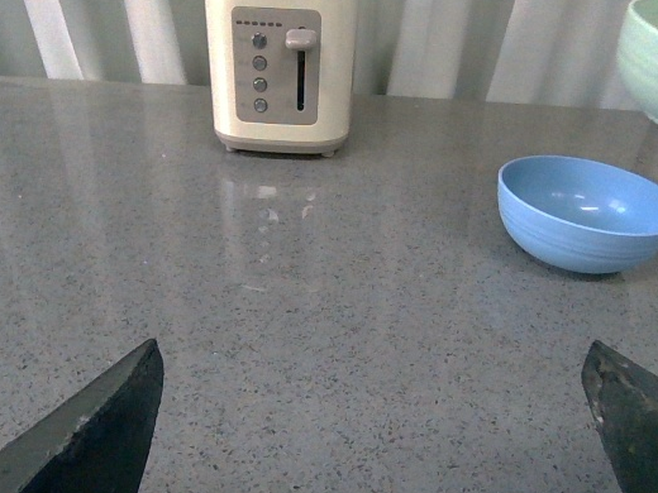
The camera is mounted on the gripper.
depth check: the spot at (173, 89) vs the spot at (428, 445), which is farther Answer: The spot at (173, 89).
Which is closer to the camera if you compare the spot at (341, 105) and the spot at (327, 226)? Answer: The spot at (327, 226).
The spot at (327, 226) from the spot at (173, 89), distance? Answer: ~19.3 inches.
